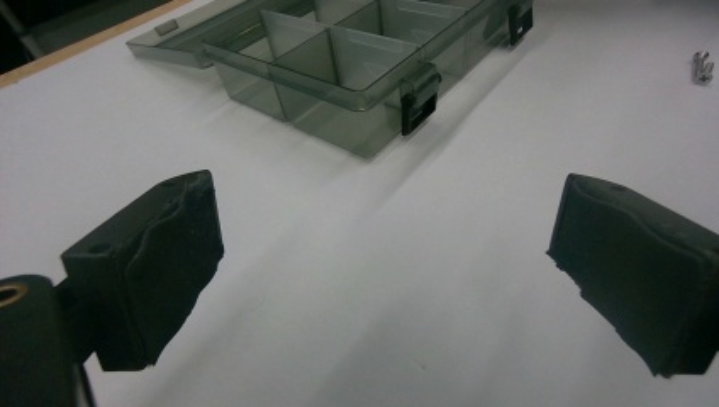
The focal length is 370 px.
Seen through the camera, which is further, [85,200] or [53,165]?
[53,165]

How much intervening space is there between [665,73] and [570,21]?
86mm

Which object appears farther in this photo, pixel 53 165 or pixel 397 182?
pixel 53 165

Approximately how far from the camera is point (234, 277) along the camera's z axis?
0.509 feet

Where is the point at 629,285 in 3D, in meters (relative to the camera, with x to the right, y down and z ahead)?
(0.052, 0.016, 0.070)

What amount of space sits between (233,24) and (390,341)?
0.698ft

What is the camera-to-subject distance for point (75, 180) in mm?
213

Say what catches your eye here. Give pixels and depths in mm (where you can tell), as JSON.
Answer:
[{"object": "screw", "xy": [701, 66], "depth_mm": 213}, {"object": "box", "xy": [339, 75]}]

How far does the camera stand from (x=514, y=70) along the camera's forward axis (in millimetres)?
237

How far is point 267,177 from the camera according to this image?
0.196m

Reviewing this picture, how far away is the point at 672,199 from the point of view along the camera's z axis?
15.6cm

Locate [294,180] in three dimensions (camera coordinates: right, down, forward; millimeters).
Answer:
(-34, -12, 191)

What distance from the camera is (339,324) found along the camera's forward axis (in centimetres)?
13.6

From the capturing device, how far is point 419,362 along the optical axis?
124mm

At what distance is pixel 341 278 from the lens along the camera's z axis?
149mm

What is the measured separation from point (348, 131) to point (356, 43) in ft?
0.190

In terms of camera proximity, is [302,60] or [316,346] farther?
[302,60]

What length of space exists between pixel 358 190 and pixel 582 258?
0.112 metres
